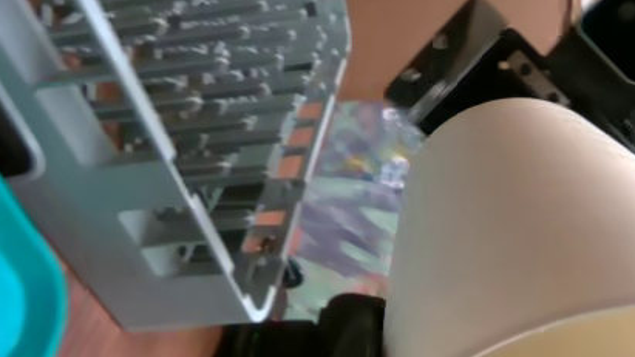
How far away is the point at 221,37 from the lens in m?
0.409

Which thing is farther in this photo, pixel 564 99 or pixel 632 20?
pixel 564 99

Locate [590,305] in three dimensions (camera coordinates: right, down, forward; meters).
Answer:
(0.034, 0.016, 0.059)

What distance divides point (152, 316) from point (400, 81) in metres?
0.251

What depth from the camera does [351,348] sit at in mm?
80

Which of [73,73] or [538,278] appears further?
[73,73]

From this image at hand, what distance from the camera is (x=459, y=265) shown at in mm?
82

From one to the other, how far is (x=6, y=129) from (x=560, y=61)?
27.6 cm

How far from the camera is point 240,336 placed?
0.512 meters

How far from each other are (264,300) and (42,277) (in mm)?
145

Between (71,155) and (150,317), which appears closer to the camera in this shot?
(71,155)

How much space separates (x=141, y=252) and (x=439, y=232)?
0.270 metres

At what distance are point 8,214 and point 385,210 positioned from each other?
85.5 cm

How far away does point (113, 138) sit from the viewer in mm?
291

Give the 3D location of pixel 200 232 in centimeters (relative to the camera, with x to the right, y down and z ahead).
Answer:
(-6.9, 3.2, 31.5)

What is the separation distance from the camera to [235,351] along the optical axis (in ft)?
1.640

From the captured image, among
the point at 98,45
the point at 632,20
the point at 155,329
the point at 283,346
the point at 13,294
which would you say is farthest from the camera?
the point at 283,346

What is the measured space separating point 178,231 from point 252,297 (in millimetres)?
85

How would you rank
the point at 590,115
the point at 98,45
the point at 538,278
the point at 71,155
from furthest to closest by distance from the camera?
the point at 71,155 → the point at 98,45 → the point at 590,115 → the point at 538,278

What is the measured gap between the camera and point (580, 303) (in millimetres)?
60

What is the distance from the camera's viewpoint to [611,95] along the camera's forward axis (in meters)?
0.212

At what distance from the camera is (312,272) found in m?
1.273

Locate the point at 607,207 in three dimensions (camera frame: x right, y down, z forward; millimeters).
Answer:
(48, 5, 78)
